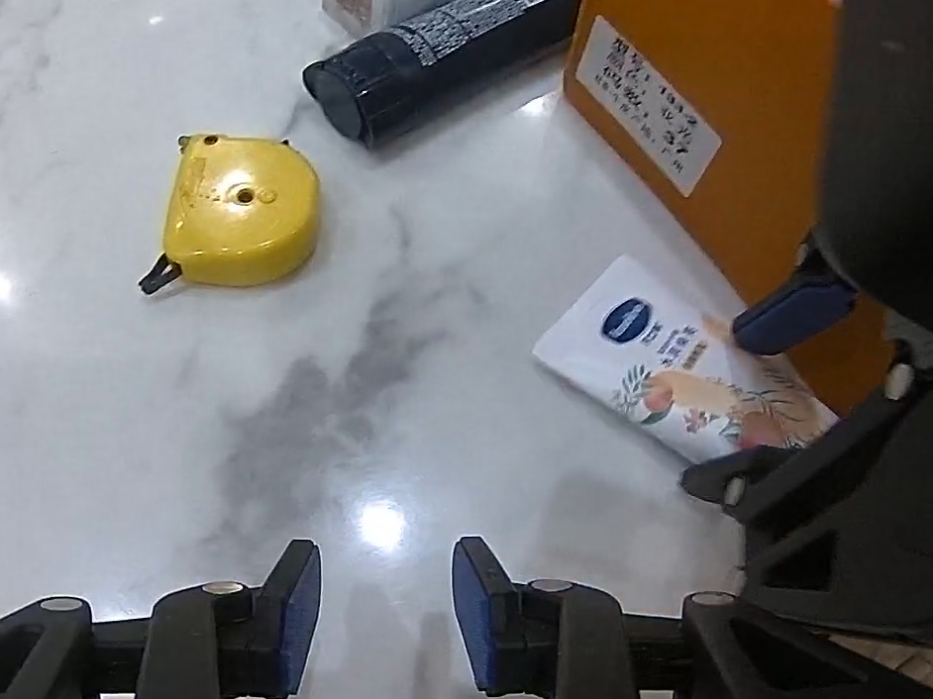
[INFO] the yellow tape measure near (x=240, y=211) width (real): 5cm
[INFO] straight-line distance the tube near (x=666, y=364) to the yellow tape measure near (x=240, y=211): 15cm
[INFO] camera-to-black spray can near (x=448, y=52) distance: 26cm
